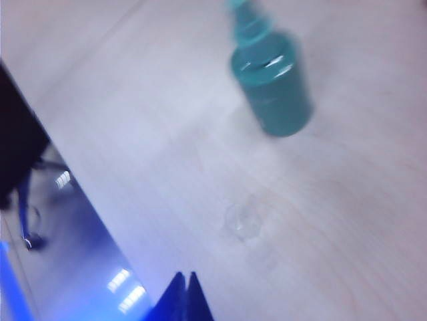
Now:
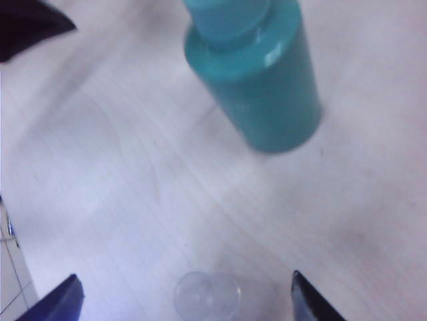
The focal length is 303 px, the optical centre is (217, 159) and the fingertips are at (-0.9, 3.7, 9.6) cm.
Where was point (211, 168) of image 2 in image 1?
[238, 146]
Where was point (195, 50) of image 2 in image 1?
[237, 66]
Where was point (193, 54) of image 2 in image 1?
[236, 68]
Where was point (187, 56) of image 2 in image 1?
[233, 68]
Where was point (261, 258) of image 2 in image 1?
[275, 201]
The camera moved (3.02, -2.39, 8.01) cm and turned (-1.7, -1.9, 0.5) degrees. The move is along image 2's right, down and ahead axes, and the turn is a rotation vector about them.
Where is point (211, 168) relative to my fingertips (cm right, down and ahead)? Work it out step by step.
Match in image 1: (238, 146)
Lens distortion: small
Corrected for the turn = (238, 146) rotated by (1.7, 1.9, -0.5) degrees = (248, 137)
Disparity in x = 248 − 211 = 37 px
Pixels from centre = 248 − 217 = 31 px
Depth = (focal length × move right − pixels from centre × move ahead) / disparity = (303 × 3.02 − 31 × 8.01) / 37 = (915.06 − 248.31) / 37 = 666.75 / 37 = 18.0 cm
Right of the camera = (x − centre x) × depth / focal length = (211 − 217) × 18.0 / 303 = -0.4 cm
Down from the camera = (y − centre y) × depth / focal length = (168 − 159) × 18.0 / 303 = 0.5 cm
From the fingertips = (right, down, depth) − fingertips = (-0.4, 0.5, 18.0) − (-0.9, 3.7, 9.6) = (0.5, -3.2, 8.4) cm
Between the fingers? no
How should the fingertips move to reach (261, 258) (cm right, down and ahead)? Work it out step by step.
Match in image 1: (275, 201)
Lens distortion: small
Corrected for the turn = (275, 201) rotated by (1.7, 1.9, -0.5) degrees = (286, 192)
Disparity in y = 192 − 258 = -66 px
Pixels from centre = 192 − 159 = 33 px
Depth = (focal length × move down − pixels from centre × move ahead) / disparity = (303 × (-2.39) − 33 × 8.01) / (-66) = (-724.17 − 264.33) / (-66) = -988.5 / (-66) = 15.0 cm
Right of the camera = (x − centre x) × depth / focal length = (261 − 217) × 15.0 / 303 = 2.2 cm
Down from the camera = (y − centre y) × depth / focal length = (258 − 159) × 15.0 / 303 = 4.9 cm
From the fingertips = (right, down, depth) − fingertips = (2.2, 4.9, 15.0) − (-0.9, 3.7, 9.6) = (3.1, 1.2, 5.4) cm
Between the fingers? no
